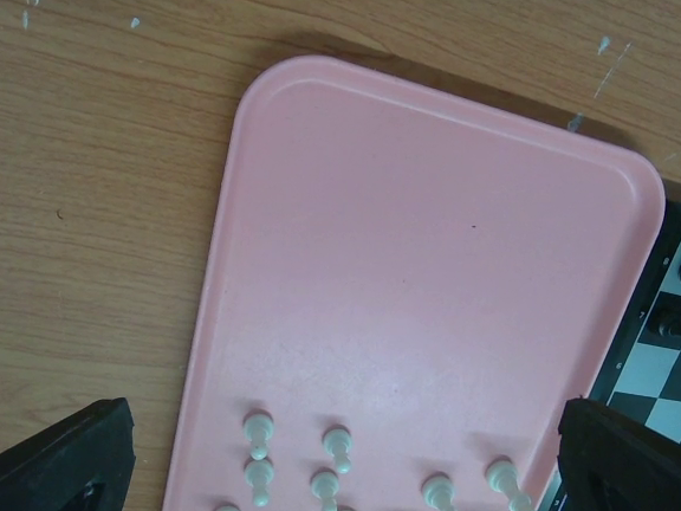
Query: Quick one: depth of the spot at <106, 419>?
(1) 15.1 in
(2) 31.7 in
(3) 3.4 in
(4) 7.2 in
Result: 3
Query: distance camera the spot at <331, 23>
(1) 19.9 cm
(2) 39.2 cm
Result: 1
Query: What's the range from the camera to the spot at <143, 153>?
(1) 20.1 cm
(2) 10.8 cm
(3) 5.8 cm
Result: 1
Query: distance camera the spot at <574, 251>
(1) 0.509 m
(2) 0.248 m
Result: 2
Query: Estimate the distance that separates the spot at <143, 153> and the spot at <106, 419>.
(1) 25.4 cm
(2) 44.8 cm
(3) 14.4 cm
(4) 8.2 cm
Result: 3
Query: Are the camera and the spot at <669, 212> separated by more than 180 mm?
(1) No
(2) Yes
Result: 2
